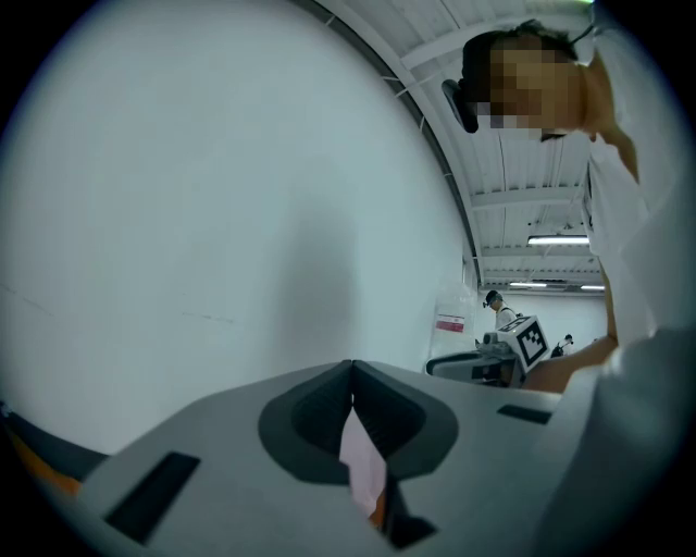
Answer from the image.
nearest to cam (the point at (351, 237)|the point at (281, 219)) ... The point at (281, 219)
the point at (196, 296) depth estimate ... 24.1 centimetres
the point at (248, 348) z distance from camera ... 30.6 centimetres
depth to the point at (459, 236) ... 187.4 centimetres
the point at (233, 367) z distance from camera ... 27.9 centimetres
